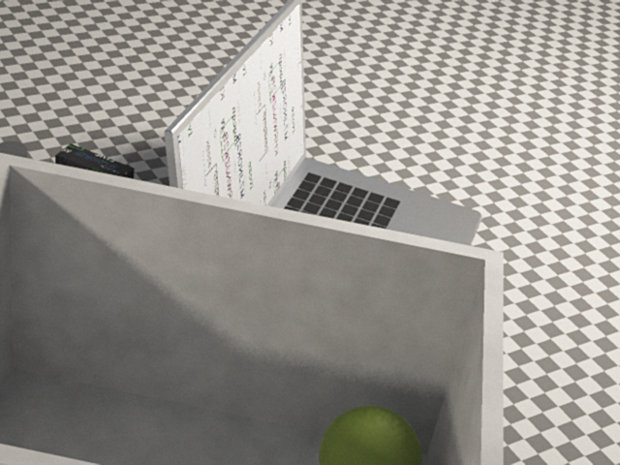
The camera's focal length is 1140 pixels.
Between the spot at pixel column 2, row 335 and the spot at pixel column 560, row 206, the greater distance from the camera belongs to the spot at pixel column 560, row 206.
The depth at the spot at pixel column 16, row 351 is 99.1cm.
As the crow flies, the spot at pixel column 270, row 62 to the spot at pixel column 2, row 335 is 40.5cm.
The spot at pixel column 192, row 401 and the spot at pixel column 560, row 206 sit about 56.1cm from each other.
The camera sees the spot at pixel column 97, row 445 at a depth of 94.8cm.
Comparing the spot at pixel column 270, row 62 with the spot at pixel column 301, row 394, the nearer to the camera is the spot at pixel column 301, row 394.
